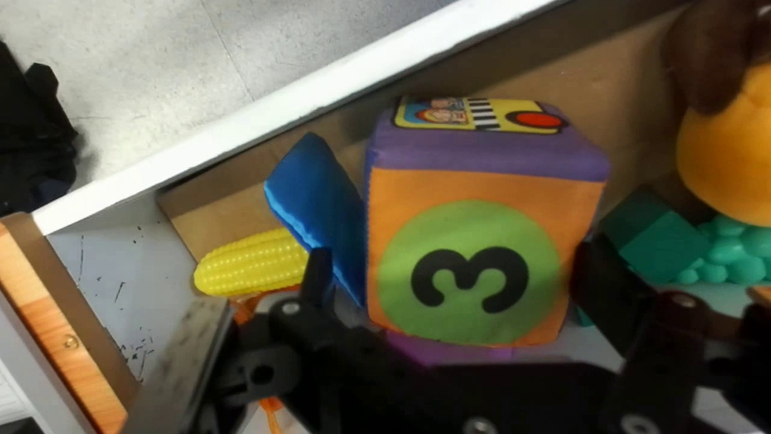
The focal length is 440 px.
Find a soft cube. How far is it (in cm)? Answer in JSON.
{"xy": [469, 187], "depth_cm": 14.6}
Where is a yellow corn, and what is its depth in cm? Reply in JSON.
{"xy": [253, 264], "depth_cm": 23.8}
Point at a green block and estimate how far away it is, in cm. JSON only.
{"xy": [659, 238], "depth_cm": 20.1}
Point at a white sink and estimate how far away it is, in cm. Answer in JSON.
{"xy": [265, 111], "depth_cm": 16.1}
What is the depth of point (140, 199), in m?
0.25
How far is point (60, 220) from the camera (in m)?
0.20
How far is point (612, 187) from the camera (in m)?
0.22
